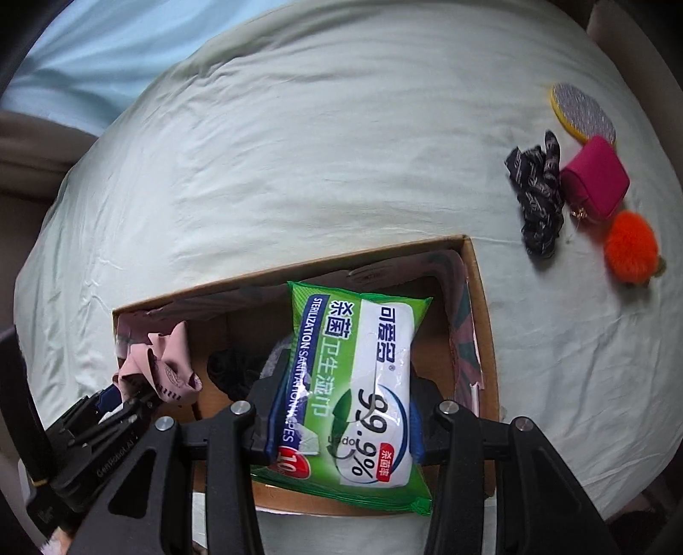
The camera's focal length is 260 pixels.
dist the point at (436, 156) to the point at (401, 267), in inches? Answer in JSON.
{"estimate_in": 5.5}
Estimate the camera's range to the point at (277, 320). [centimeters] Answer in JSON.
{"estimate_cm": 24.1}
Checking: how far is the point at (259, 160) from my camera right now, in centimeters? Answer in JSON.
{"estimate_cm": 26.4}
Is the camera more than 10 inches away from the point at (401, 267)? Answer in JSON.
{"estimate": false}
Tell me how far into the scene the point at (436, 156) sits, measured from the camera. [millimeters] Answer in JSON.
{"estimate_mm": 216}
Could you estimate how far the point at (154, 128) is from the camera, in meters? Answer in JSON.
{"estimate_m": 0.336}
